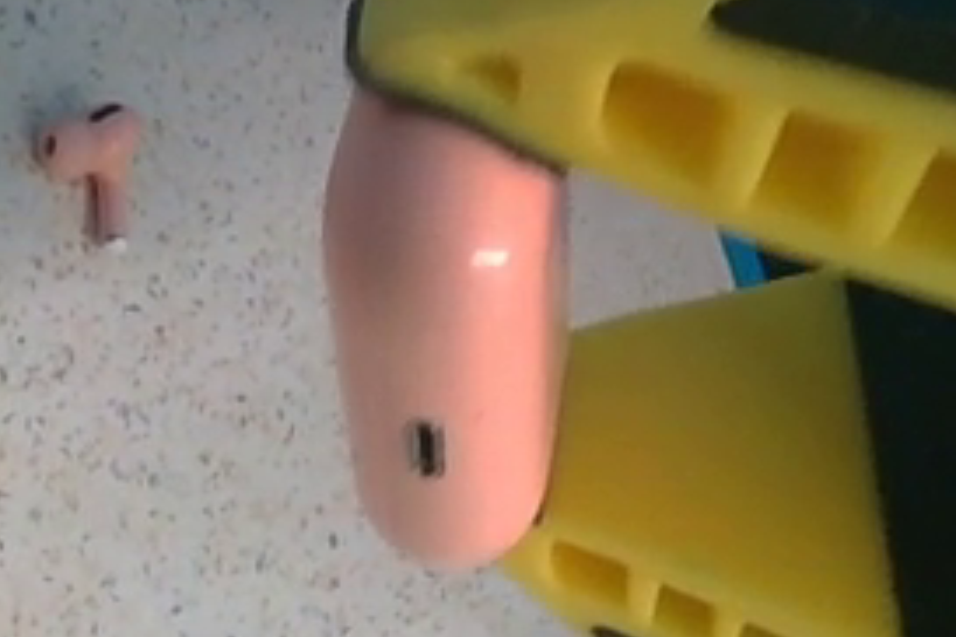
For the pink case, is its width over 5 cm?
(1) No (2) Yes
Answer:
1
